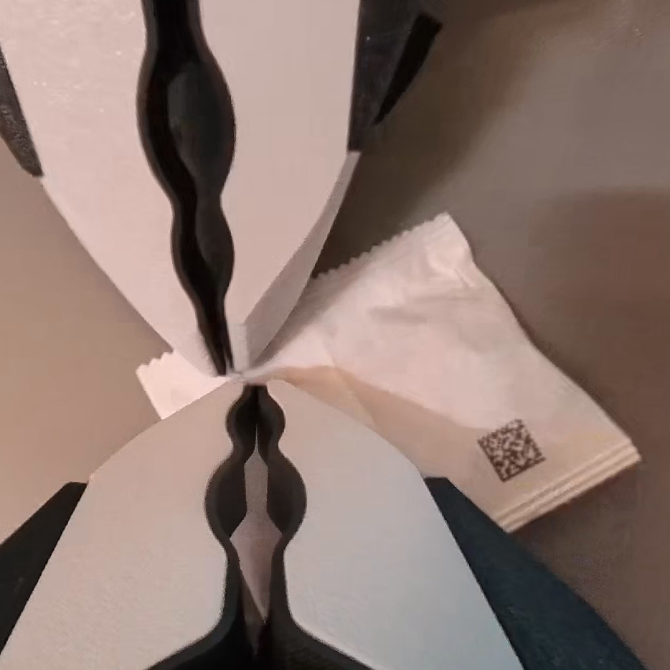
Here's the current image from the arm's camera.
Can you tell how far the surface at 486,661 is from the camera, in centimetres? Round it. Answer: Depth: 7 centimetres.
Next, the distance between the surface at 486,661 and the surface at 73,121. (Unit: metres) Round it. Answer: It's about 0.11 metres.
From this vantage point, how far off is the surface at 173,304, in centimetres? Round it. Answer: About 12 centimetres.
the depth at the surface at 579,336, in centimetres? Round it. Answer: 16 centimetres, roughly.
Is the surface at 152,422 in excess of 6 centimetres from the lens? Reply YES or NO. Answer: YES
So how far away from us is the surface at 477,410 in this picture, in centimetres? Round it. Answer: It's about 15 centimetres away.
